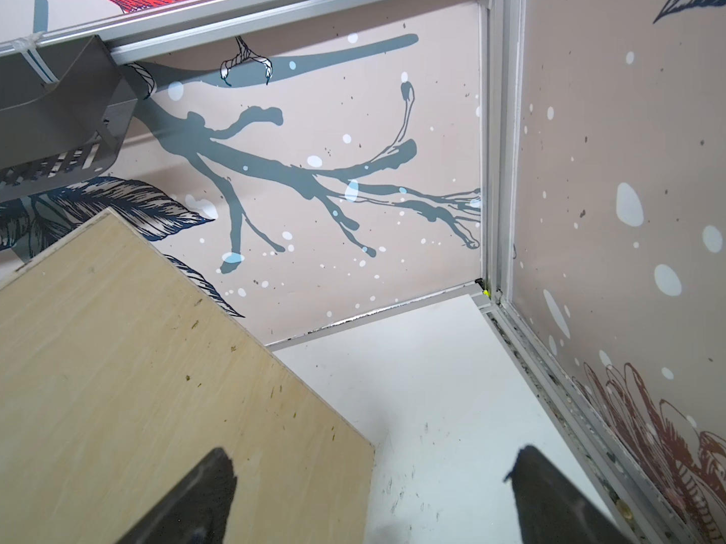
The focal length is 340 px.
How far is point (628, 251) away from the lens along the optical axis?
0.929ft

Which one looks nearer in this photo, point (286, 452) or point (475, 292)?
point (286, 452)

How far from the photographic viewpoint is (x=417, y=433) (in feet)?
1.319

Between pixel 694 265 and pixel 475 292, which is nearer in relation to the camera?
pixel 694 265

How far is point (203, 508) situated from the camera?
8.1 cm

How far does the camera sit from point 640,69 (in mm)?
230

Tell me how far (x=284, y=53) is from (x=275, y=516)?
0.421 metres

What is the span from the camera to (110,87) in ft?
1.033

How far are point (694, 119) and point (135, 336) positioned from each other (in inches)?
14.09

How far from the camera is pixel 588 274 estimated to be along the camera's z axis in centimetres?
34.9

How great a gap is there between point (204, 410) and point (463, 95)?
437mm

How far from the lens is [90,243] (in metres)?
0.202

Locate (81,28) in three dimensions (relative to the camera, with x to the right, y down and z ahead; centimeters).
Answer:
(-25.9, -20.9, 32.0)

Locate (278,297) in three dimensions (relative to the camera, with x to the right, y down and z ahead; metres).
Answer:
(-0.138, 0.039, 0.563)

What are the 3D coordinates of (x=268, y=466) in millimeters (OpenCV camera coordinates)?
(-66, 128, 242)

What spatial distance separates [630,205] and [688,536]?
0.308 metres

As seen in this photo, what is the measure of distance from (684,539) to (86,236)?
54.8 centimetres

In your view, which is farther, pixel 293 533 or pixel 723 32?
pixel 293 533

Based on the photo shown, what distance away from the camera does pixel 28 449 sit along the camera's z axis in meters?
0.152

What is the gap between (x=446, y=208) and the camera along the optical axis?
52.4 centimetres

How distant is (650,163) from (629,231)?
0.191ft

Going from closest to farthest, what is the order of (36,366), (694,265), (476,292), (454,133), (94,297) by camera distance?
1. (36,366)
2. (94,297)
3. (694,265)
4. (454,133)
5. (476,292)

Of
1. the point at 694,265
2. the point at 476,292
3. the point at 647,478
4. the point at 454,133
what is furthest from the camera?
the point at 476,292
